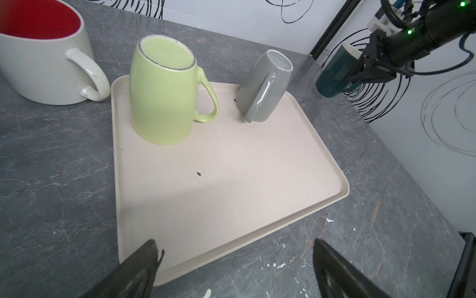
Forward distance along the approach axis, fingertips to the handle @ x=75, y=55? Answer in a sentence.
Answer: Counting only the direction the gripper points, the handle @ x=75, y=55 is ahead of the jaw tips by 135 mm.
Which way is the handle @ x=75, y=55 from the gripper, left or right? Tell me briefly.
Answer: Measured against the claw, the handle @ x=75, y=55 lies left.
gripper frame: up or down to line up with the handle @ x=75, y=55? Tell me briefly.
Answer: The gripper should go up.
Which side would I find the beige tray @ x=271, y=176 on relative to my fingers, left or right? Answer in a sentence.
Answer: The side of the gripper that the beige tray @ x=271, y=176 is on is the right.
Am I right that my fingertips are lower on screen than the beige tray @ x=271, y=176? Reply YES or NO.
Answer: YES.
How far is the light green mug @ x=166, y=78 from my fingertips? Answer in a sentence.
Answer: Right now, the light green mug @ x=166, y=78 is 156 mm from the gripper tips.
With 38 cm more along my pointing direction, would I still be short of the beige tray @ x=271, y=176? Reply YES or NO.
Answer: NO
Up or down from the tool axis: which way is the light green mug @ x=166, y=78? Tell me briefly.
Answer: Go up.
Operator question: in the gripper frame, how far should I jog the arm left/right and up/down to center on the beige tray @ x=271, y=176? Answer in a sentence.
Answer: The gripper should go 60 mm to the right and 76 mm down.
